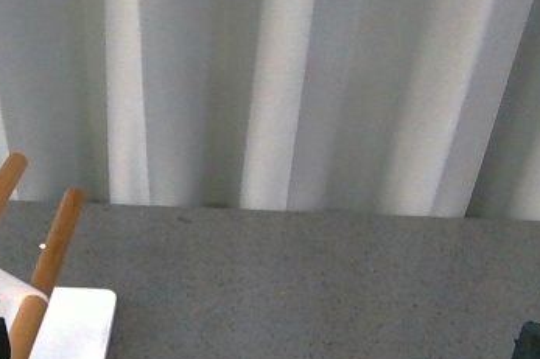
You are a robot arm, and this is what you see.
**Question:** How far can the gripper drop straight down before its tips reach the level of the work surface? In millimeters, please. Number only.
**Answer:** 273

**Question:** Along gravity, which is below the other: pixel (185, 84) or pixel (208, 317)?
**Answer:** pixel (208, 317)

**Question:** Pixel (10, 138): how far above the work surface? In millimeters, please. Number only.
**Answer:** 81

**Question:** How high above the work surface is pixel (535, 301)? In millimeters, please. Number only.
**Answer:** 0

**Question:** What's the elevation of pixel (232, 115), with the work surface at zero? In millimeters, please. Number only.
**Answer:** 98

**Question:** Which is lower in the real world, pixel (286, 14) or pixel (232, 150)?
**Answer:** pixel (232, 150)

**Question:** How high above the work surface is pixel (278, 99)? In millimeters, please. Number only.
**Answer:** 129

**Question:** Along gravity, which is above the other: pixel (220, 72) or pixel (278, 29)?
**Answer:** pixel (278, 29)

